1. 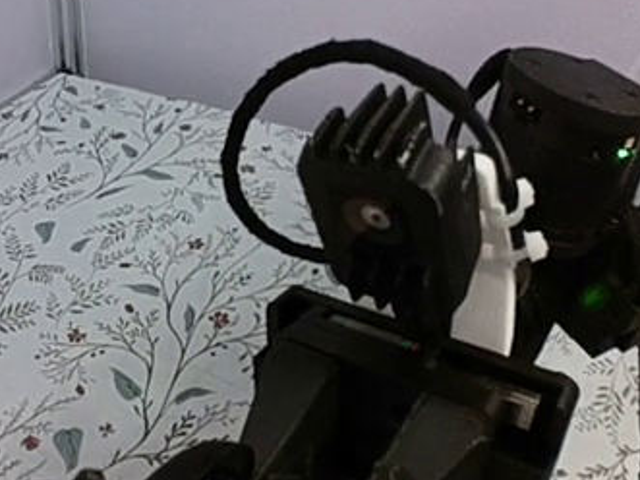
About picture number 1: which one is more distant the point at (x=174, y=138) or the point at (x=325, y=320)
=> point at (x=174, y=138)
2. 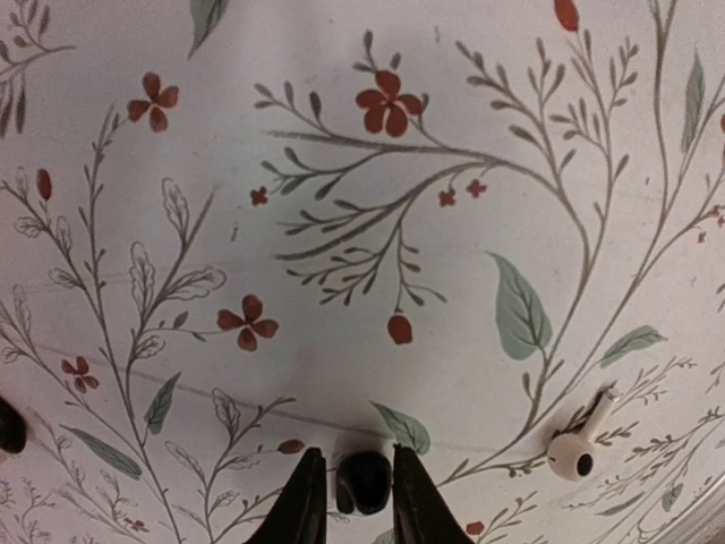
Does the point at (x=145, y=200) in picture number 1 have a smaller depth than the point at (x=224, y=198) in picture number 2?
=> No
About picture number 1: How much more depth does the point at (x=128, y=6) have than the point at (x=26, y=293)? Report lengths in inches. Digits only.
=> 11.6
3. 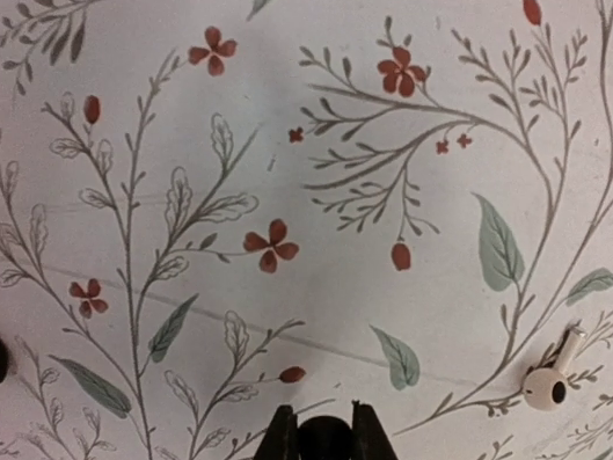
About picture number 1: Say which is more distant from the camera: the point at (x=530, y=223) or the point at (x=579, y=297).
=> point at (x=579, y=297)
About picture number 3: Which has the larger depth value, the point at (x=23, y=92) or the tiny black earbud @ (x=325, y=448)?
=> point at (x=23, y=92)
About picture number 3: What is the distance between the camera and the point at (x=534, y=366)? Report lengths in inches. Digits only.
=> 4.6
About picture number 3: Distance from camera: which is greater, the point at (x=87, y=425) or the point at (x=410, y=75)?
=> point at (x=87, y=425)
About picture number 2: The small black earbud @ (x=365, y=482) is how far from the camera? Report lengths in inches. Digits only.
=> 3.8
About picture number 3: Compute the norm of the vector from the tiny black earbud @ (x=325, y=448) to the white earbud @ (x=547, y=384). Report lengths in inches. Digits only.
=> 3.2
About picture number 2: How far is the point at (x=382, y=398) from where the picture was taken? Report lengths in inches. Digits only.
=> 3.8
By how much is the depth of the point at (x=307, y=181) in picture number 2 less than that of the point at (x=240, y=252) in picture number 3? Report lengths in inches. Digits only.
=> 1.2
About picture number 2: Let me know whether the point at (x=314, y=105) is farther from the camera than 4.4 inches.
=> No
